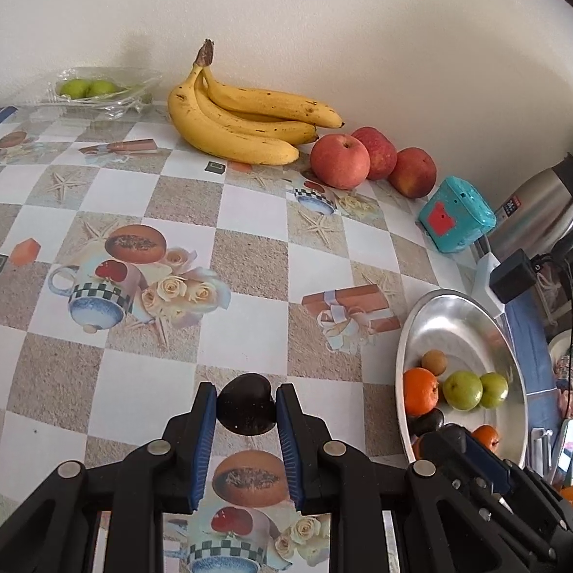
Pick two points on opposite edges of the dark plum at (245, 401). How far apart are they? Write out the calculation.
Real size ≈ 2.7 cm
Opposite edges: (244, 373), (247, 436)
Size in pixels = √((247 − 244)² + (436 − 373)²) = 63 px
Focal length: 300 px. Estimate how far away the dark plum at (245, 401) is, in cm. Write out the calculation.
Depth = focal length × real size / size in pixels = 300 × 2.7 / 63 = 12.9 cm
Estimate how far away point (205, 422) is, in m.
0.096
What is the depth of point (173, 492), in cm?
6.8
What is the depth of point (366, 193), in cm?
35.0
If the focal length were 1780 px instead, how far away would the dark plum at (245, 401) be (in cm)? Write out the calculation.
Depth = focal length × real size / size in pixels = 1780 × 2.7 / 63 = 76.3 cm
